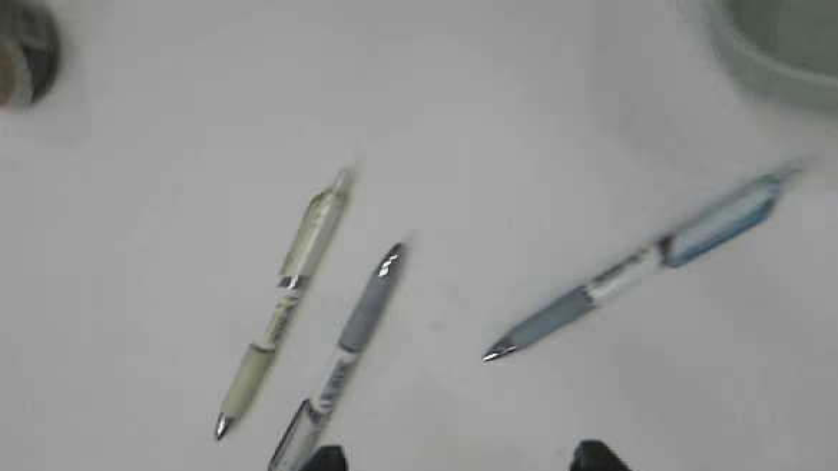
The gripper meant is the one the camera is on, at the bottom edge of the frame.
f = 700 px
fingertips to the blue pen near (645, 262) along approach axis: 17.5 cm.
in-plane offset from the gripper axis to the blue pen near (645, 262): Right by 8.3 cm and down by 2.8 cm.
